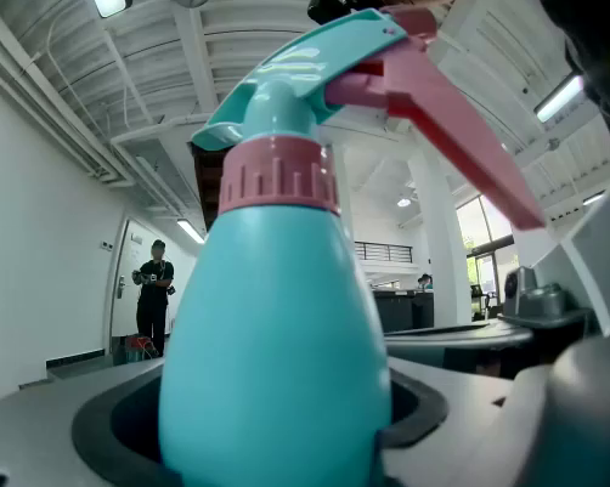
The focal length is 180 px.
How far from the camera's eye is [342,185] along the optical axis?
1.537 meters

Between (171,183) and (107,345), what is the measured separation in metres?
2.491

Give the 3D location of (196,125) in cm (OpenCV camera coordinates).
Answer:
(-88.6, -106.0, 130.0)

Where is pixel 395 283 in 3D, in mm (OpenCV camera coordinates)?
(2559, 1063, 4939)

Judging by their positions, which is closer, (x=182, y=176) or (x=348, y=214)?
(x=348, y=214)

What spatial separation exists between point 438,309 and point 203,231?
4446mm

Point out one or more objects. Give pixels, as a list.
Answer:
- spray bottle [274, 372]

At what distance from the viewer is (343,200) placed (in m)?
1.487

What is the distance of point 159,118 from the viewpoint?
4.263 ft

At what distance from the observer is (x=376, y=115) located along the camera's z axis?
1.650 m

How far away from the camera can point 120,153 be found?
1225 millimetres

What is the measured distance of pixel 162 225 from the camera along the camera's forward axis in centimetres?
293.7

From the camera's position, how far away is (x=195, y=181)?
6.609ft

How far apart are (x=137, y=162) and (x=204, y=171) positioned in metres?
0.793

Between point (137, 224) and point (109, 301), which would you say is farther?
point (137, 224)

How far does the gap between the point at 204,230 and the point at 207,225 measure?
6.701ft

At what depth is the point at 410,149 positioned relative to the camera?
1688 millimetres

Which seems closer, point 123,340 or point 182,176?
point 123,340
